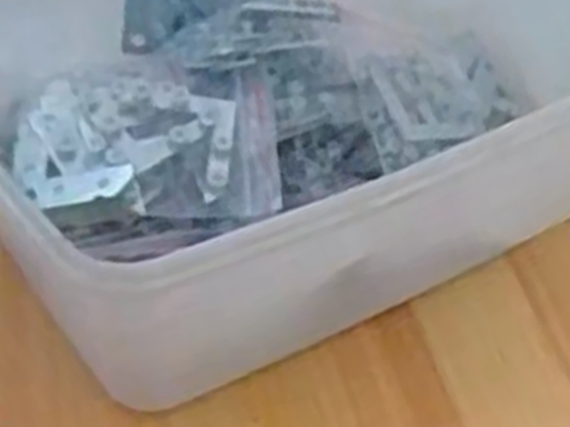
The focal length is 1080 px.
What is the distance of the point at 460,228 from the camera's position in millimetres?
393

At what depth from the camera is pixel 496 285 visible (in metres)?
0.42

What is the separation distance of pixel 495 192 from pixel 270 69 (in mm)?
104

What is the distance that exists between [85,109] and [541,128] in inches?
6.54

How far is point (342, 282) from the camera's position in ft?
1.22

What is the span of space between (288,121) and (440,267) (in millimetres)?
81

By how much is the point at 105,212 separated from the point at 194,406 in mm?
76

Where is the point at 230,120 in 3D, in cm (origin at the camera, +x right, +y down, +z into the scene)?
(-2.0, -3.5, 40.7)

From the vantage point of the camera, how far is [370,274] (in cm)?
37.8

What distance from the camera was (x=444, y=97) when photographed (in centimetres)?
44.7

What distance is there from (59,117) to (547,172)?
0.602ft

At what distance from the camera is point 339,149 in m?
0.42

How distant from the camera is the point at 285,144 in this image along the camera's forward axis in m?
0.41

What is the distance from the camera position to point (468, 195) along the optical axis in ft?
1.24

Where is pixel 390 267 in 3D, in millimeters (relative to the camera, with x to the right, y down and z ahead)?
(38, 20, 384)

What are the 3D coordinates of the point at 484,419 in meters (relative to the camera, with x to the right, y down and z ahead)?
(0.076, 0.079, 0.404)

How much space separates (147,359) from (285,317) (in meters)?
0.05

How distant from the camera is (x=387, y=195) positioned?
13.66 inches
